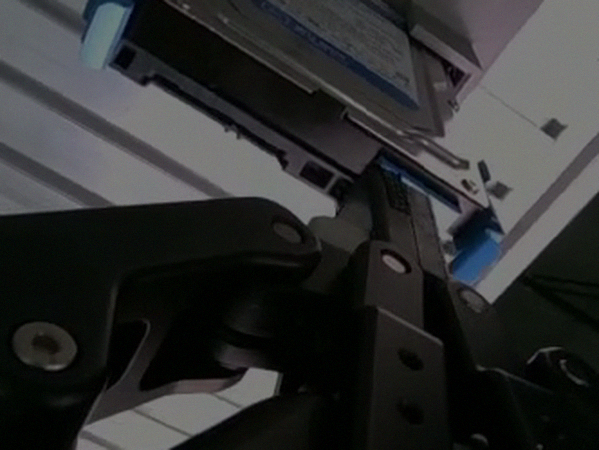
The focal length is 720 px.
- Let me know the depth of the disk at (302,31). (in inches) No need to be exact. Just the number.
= 8
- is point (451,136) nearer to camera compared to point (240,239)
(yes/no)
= no
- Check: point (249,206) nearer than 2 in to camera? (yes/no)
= no
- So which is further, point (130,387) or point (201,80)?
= point (201,80)
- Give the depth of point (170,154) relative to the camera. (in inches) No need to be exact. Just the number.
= 14
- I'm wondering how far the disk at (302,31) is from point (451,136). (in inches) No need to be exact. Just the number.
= 2
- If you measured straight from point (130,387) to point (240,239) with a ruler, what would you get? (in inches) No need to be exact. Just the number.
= 1
